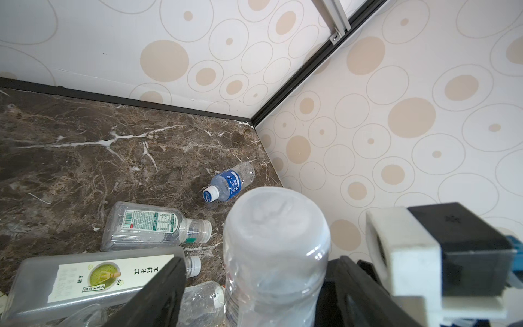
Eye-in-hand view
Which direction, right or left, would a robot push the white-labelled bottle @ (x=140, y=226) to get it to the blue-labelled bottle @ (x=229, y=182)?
right
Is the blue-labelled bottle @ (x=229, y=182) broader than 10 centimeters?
no
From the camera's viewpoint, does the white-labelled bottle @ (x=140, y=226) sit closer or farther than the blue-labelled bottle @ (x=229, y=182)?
closer
